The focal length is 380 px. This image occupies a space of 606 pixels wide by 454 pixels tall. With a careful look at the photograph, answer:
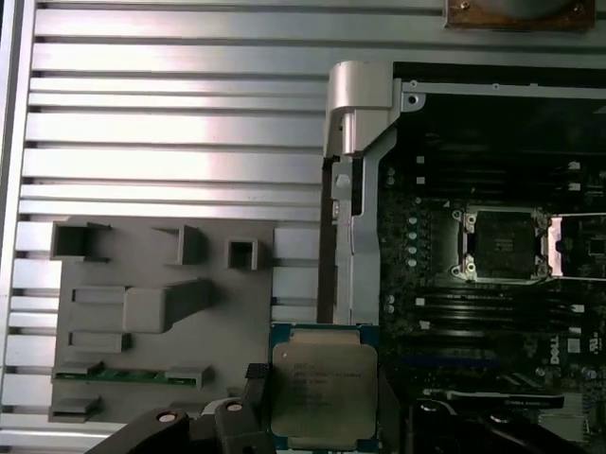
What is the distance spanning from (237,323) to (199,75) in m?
0.27

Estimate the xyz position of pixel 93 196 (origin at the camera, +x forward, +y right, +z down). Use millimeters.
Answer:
(402, -224, -37)

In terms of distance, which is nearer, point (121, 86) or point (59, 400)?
point (59, 400)

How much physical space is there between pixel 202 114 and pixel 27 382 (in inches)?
13.19

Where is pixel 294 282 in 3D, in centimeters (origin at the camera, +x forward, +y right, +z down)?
(39.0, -0.7, 5.3)

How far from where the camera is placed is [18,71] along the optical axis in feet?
1.36

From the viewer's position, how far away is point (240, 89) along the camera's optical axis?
16.05 inches

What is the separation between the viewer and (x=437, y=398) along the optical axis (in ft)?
0.97

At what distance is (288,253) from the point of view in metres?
0.39

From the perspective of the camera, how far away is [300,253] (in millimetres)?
392

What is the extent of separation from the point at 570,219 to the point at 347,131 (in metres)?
0.28

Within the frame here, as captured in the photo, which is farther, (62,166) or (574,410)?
(62,166)

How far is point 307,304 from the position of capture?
38.8cm

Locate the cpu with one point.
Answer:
(323, 396)

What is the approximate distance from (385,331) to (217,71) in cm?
32.7

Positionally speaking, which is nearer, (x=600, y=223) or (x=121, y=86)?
(x=600, y=223)

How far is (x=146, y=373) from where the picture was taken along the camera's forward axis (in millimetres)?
371

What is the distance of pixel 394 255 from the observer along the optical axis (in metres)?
0.37
